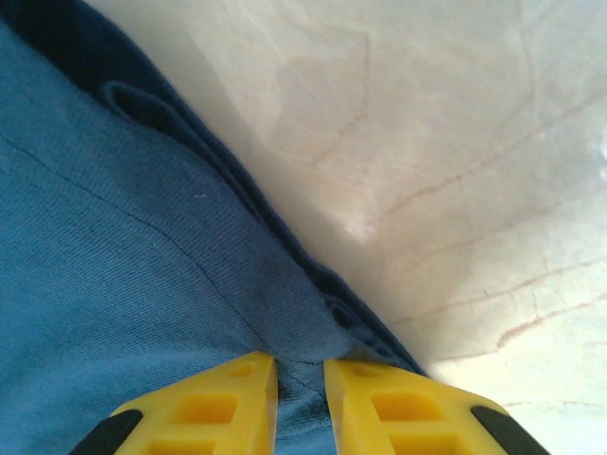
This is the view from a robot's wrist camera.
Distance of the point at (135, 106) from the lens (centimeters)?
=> around 6.4 cm
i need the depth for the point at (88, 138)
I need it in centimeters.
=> around 6.6 cm
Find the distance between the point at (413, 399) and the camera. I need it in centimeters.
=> around 7.0 cm
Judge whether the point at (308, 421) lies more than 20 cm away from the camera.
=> no
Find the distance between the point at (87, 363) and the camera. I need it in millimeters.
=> around 101 mm
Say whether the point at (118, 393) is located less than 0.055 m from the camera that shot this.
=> no
